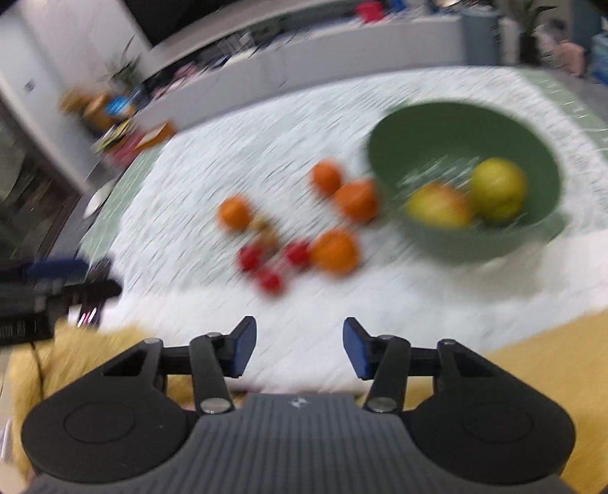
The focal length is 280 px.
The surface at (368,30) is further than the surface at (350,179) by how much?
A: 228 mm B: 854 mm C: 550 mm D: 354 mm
B

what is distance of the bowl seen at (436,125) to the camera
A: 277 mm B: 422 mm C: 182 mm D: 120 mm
A

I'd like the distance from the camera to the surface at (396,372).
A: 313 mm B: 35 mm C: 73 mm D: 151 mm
C

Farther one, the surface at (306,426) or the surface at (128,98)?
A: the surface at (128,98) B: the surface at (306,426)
A

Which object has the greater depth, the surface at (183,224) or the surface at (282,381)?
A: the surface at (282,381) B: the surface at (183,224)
B

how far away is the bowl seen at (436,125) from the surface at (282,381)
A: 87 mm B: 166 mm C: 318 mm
C

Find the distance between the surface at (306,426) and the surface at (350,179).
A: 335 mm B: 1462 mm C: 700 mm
A

